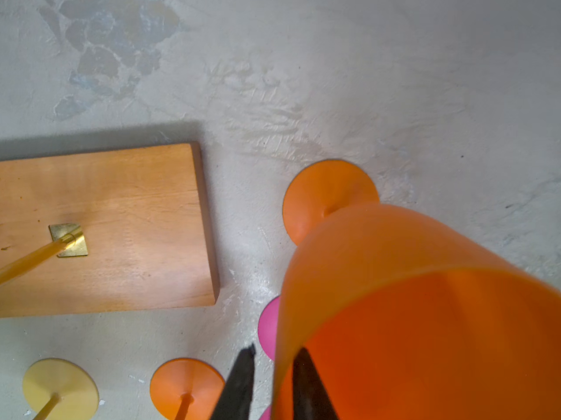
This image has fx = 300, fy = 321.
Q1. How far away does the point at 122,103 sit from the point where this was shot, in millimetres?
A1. 215 millimetres from the camera.

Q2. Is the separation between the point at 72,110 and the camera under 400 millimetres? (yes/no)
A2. yes

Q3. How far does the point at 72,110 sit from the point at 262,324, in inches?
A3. Looks like 8.7 inches.

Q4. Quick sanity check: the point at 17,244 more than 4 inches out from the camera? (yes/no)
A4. yes

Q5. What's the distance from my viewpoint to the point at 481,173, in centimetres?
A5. About 22.5 centimetres.

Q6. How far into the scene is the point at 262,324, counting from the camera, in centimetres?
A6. I'd say 26.5 centimetres.

